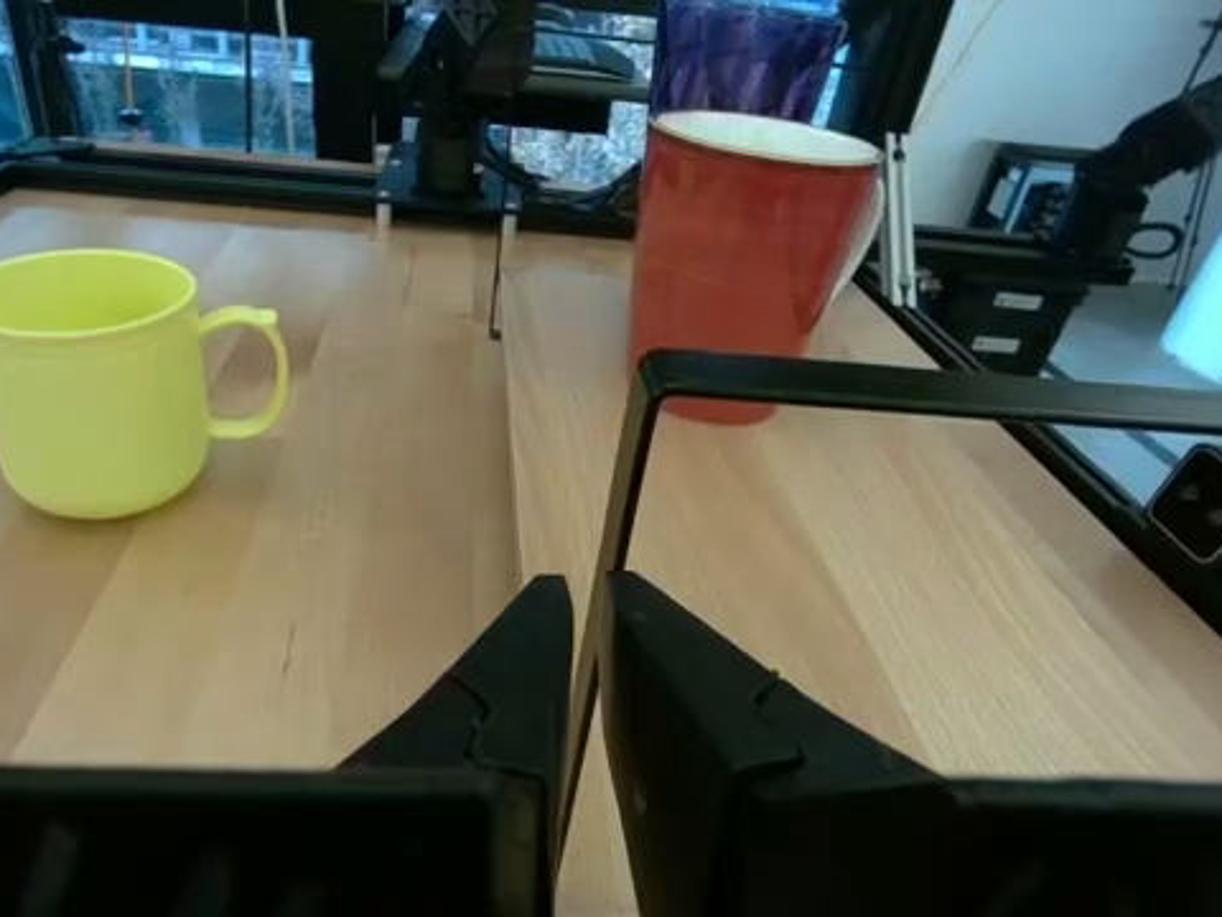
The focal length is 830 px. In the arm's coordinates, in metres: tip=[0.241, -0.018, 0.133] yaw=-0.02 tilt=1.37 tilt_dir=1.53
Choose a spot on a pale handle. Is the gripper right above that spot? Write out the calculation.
Pale handle: at (230, 429)
Spot straight below the gripper: below the image
Offset right in the image ≈ -0.131 m
Offset up in the image ≈ 0.260 m
Image right, in the arm's axes = (cos(yaw), sin(yaw)) = (cos(-0.02), sin(-0.02)) = (1.000, -0.020)
Image up, in the arm's axes = (-sin(yaw), cos(yaw)) = (0.020, 1.000)
Move = offset right * image right + offset up * image up = -0.131 * (1.000, -0.020) + 0.260 * (0.020, 1.000) = (-0.126, 0.263) m
Target = tip + move = (0.241, -0.018) + (-0.126, 0.263) = (0.115, 0.245) m
Length of the move = sqrt((-0.126)^2 + 0.263^2) = 0.292 m
Lined up (within 0.02 m)? 0.292 >= 0.02, so no
